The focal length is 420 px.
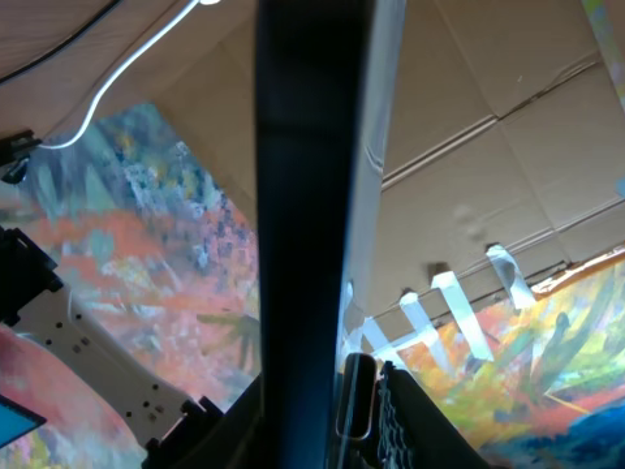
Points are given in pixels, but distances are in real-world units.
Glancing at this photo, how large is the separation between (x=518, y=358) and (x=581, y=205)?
1.643 ft

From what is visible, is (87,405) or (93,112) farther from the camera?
(87,405)

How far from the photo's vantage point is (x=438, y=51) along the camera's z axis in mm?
809

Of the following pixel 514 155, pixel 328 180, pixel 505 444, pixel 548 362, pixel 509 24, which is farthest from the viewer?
pixel 505 444

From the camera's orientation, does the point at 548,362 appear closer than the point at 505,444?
Yes

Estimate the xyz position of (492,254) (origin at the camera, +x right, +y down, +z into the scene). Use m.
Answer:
(0.441, 0.049, 1.001)

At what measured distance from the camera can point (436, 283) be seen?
1.071 meters

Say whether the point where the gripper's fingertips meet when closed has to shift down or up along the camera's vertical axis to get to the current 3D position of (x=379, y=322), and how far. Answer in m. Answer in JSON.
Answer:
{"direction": "down", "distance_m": 0.210}

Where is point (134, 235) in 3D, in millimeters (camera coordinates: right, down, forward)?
(-466, 2, 1153)

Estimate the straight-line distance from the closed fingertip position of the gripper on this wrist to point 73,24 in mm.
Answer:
410

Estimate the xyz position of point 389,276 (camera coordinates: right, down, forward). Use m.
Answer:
(0.203, 0.110, 1.087)

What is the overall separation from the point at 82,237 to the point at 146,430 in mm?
886

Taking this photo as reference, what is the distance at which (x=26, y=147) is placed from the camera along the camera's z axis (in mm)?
549

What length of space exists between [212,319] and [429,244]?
665 millimetres

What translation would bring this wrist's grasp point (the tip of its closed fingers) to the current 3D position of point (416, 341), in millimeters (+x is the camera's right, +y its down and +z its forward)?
(290, 271, 1088)

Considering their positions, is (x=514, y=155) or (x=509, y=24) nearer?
(x=509, y=24)

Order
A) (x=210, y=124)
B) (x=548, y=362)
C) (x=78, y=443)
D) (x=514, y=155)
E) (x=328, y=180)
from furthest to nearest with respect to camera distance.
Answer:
(x=78, y=443)
(x=548, y=362)
(x=210, y=124)
(x=514, y=155)
(x=328, y=180)

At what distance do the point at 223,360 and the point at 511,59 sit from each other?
1.129 metres

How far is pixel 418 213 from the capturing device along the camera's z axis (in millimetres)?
984

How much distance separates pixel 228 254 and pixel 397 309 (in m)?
0.475

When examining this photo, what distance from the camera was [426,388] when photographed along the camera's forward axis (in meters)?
1.275

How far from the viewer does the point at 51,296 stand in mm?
444

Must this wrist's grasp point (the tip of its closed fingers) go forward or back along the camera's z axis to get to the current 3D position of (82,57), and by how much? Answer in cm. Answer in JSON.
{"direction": "forward", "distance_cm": 36.2}

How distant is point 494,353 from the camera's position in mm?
1173

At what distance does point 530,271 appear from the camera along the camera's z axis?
1011mm

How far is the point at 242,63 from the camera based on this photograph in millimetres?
877

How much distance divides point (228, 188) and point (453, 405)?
95.6cm
